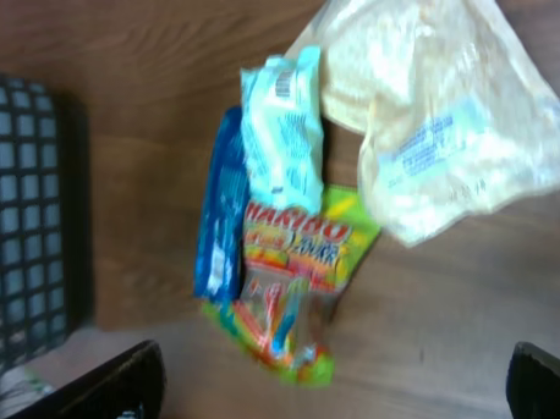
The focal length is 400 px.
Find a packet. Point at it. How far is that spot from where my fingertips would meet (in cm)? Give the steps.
Where the fingertips would meet: pixel (333, 363), depth ≈ 9.5 cm
Packet: pixel (281, 121), depth ≈ 30.4 cm
Ahead = object depth − fingertip depth = 30.4 − 9.5 = 20.9 cm
Right of the fingertips ≈ -4.0 cm
Down from the fingertips ≈ -10.9 cm
Distance = √(ahead² + right² + down²) = √(20.9² + (-4.0)² + (-10.9)²) = 23.9 cm
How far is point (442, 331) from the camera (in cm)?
30.4
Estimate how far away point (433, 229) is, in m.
0.27
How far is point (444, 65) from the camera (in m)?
0.24
